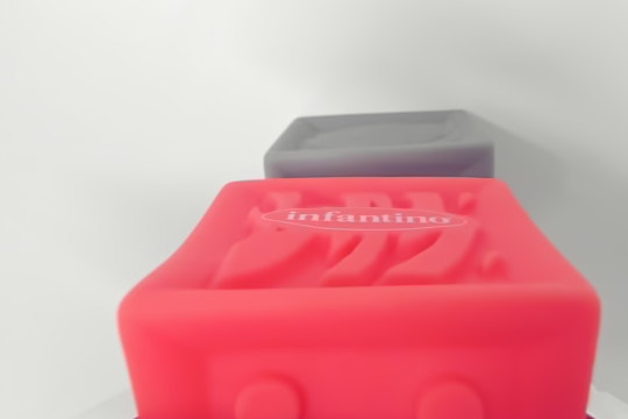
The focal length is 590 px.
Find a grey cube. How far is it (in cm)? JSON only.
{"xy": [382, 144], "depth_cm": 13.9}
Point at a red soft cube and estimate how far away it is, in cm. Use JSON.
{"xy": [361, 348], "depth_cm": 7.0}
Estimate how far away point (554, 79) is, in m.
0.18
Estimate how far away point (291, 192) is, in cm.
10.3
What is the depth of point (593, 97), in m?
0.18
